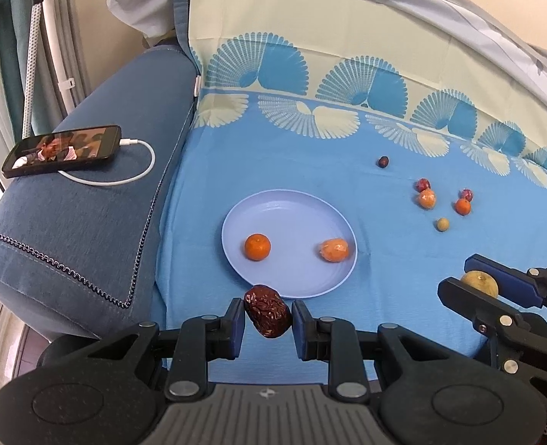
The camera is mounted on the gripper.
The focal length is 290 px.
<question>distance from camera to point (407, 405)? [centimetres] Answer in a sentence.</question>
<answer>Point (407, 405) sits 4.7 cm from the camera.</answer>
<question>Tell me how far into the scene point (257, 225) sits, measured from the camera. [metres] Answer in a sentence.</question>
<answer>The depth of point (257, 225) is 0.434 m.</answer>
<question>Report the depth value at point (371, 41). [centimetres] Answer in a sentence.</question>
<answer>The z-distance from the camera to point (371, 41) is 60.3 cm.</answer>
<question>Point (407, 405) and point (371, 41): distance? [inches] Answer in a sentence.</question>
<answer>Measured point to point, point (407, 405) and point (371, 41) are 31.2 in apart.</answer>
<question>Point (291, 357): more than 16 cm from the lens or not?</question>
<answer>yes</answer>
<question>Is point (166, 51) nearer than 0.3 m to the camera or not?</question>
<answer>no</answer>
